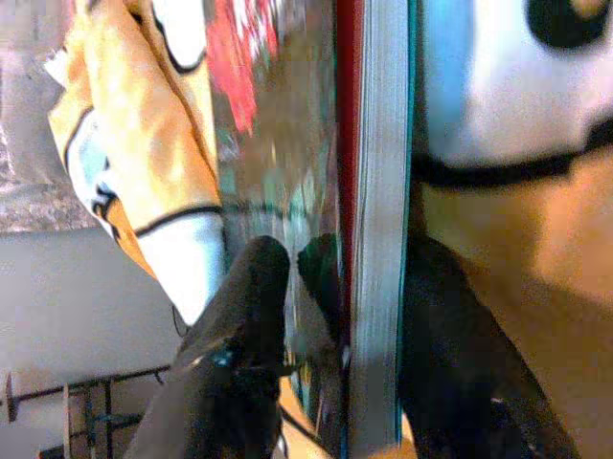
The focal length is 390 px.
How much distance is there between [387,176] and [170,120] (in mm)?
205

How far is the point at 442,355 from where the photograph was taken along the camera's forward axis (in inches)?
2.53

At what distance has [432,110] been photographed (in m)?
0.079

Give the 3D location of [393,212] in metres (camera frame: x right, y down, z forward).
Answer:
(0.016, -0.002, 0.072)

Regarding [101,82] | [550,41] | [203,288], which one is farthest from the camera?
[101,82]

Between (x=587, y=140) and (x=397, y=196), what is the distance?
33mm

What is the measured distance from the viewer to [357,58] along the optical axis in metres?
0.069

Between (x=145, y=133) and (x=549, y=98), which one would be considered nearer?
(x=549, y=98)

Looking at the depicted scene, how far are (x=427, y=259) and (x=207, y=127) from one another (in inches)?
6.91

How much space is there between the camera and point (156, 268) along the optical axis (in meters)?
0.230

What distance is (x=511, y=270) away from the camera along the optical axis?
0.259ft

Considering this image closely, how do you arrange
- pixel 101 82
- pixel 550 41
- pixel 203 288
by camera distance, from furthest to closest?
pixel 101 82 > pixel 203 288 > pixel 550 41

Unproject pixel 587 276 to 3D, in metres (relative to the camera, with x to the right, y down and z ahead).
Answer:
(0.051, 0.009, 0.071)

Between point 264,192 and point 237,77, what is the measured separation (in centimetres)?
5.2

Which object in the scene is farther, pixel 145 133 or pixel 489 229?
pixel 145 133

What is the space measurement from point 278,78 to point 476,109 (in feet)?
0.188

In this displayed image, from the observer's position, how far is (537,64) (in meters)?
0.067

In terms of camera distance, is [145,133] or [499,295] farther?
[145,133]

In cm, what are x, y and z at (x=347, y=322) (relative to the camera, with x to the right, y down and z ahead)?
(0.8, 1.9, 7.6)

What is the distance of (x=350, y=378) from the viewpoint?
0.076m

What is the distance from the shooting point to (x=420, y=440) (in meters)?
0.069

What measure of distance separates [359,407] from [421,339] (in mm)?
21

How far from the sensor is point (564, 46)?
0.064 metres
